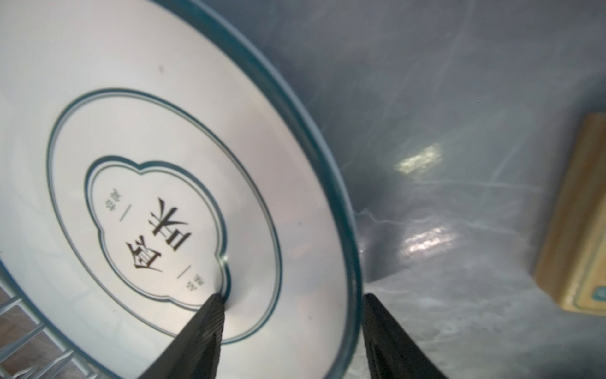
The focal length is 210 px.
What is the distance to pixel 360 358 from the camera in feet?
0.399

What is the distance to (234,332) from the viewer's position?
0.334 ft

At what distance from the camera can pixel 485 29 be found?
65 millimetres

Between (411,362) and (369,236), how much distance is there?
0.142 ft

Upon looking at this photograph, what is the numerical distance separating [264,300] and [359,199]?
57 mm

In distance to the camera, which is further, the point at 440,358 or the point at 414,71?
the point at 440,358

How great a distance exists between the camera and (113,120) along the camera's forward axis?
79 millimetres

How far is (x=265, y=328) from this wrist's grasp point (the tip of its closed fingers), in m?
0.015

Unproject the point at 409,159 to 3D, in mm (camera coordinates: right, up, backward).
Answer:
(44, 9, -82)

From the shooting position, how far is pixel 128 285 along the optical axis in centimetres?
11.0

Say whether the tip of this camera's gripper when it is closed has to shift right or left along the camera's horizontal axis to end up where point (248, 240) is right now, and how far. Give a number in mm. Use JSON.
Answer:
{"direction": "left", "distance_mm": 17}

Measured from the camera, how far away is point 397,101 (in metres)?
0.076

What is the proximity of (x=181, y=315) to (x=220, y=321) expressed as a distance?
3.5cm

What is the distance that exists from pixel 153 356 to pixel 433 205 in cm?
16.4

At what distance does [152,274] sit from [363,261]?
101mm

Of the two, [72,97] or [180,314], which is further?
[180,314]

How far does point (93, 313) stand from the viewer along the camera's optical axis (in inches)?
4.78

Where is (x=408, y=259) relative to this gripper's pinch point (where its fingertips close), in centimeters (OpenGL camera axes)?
(5.1, 1.9, -0.1)

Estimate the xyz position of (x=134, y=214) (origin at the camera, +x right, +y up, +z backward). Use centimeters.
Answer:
(-7.0, -1.3, -9.3)

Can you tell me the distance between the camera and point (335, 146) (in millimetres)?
87

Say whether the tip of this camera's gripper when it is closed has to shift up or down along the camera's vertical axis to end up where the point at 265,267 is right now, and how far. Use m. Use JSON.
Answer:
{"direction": "up", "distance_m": 0.020}

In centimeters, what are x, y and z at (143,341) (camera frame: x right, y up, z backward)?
(-8.7, -8.4, -12.1)

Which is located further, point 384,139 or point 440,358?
point 440,358

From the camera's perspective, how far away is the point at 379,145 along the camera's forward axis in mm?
83

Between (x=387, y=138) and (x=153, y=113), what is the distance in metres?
0.085
